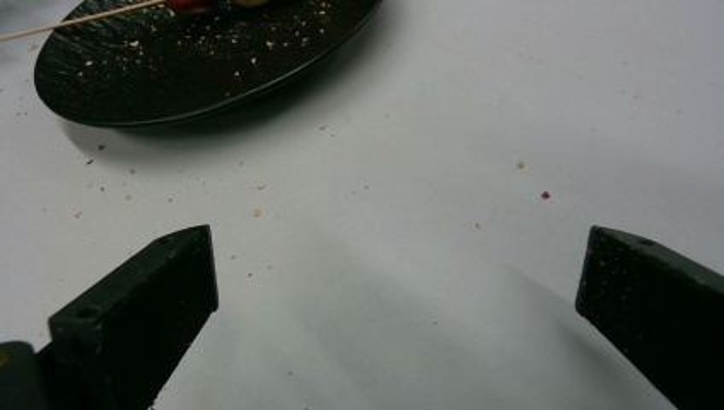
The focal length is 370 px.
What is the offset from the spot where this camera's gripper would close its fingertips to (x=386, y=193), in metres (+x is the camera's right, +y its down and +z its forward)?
(0.001, -0.011, 0.029)

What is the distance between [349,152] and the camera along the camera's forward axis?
6.19 inches

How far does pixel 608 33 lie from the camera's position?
0.170 m

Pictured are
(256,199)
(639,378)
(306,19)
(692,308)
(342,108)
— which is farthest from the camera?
(306,19)

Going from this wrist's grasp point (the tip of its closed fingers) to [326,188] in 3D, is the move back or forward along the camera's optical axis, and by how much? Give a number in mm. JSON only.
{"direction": "forward", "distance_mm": 36}

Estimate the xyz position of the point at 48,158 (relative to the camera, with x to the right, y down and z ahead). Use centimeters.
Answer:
(-16.4, -2.4, 19.3)

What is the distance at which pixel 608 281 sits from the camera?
7.6cm

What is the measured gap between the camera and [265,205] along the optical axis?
149 mm

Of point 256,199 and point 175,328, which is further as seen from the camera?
point 256,199

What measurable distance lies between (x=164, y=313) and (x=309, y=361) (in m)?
0.055

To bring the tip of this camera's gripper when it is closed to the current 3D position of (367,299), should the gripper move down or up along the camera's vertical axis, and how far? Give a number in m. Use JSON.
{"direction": "down", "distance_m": 0.024}

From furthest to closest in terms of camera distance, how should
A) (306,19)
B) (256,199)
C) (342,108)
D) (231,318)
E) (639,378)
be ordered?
(306,19), (342,108), (256,199), (231,318), (639,378)

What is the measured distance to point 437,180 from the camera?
14.1cm

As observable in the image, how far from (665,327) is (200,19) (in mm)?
267

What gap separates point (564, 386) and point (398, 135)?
0.105 meters

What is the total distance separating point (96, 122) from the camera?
16.5 centimetres

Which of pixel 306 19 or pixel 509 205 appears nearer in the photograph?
pixel 509 205

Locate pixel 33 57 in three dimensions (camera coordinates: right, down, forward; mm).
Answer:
(-235, -106, 265)

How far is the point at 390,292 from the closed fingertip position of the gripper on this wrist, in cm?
2.3

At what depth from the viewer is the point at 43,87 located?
0.632 ft

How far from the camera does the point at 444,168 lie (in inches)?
5.65

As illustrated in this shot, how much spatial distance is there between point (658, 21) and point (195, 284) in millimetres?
218

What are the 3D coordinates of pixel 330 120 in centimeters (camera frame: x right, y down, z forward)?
(-1.4, -3.9, 17.1)

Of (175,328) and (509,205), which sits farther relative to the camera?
(509,205)

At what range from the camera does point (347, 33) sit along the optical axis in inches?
6.62

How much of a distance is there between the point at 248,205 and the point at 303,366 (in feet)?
0.224

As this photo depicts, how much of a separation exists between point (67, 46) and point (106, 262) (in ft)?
0.513
